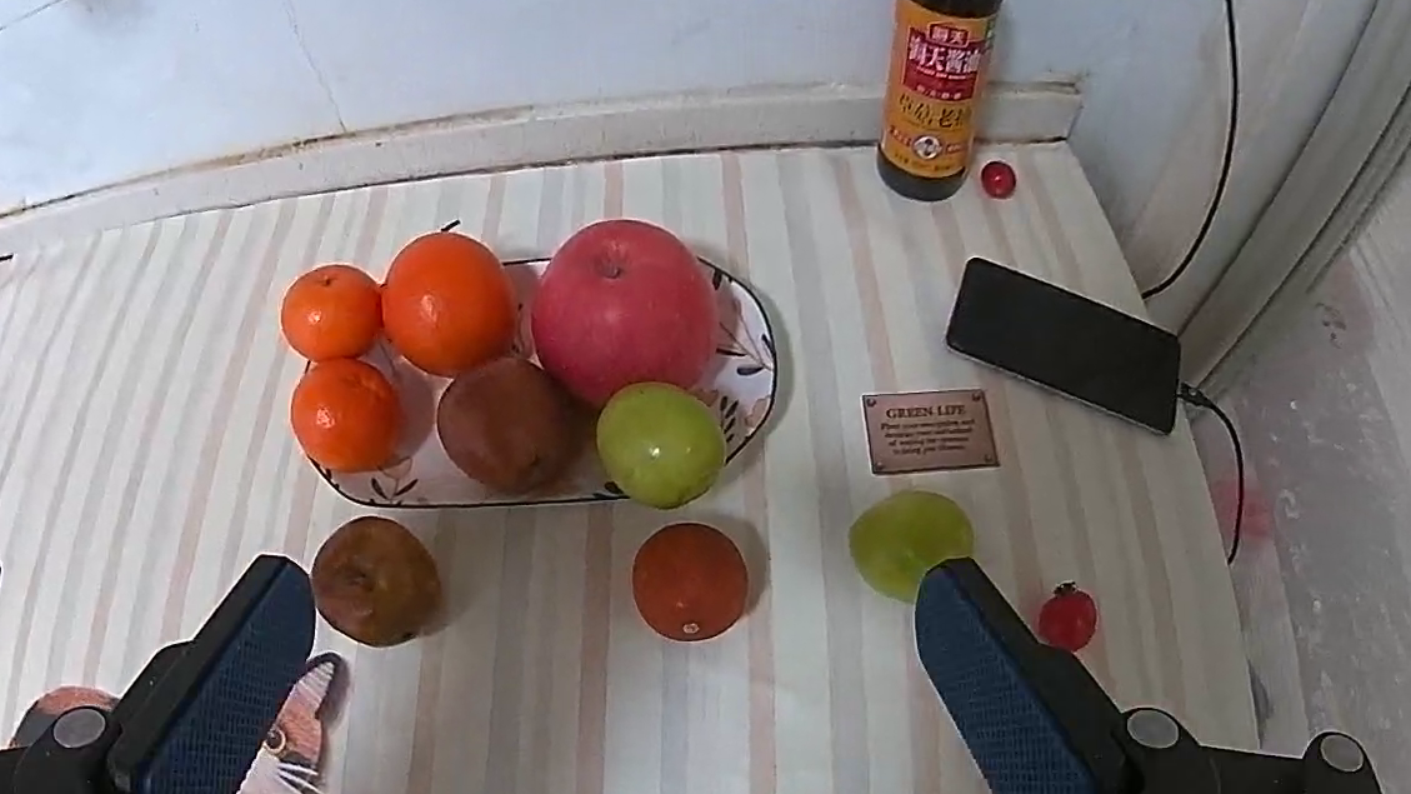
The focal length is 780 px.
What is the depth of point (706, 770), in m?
0.32
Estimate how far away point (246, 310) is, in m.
0.52
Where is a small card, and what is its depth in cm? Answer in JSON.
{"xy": [919, 433], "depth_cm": 40.2}
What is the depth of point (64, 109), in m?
0.49
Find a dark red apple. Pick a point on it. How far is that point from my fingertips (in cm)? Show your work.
Where the fingertips would meet: pixel (624, 563), depth ≈ 12.9 cm
Dark red apple: pixel (620, 303), depth ≈ 37.0 cm
Forward = object depth - fingertip depth = 37.0 - 12.9 = 24.1 cm
Right of the fingertips ≈ 0.0 cm
Down from the fingertips ≈ -5.8 cm
Total distance = √(forward² + right² + down²) = √(24.1² + 0.0² + (-5.8)²) = 24.8 cm
